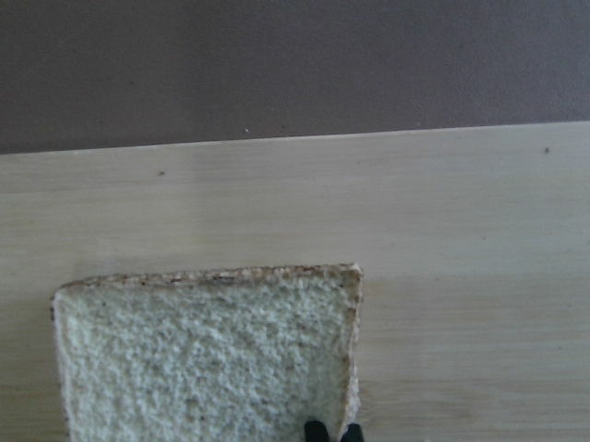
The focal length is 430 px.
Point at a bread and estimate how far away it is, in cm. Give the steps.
Location: (236, 354)
Endpoints: (58, 361), (351, 352)
Apparent size = sqrt((351 - 58)^2 + (361 - 352)^2) = 293 px
Real size ≈ 10.0 cm
Depth = focal length * real size / apparent size = 430 * 10.0 / 293 = 14.7 cm
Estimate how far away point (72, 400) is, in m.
0.144
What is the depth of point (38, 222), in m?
0.156
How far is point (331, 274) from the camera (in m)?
0.144
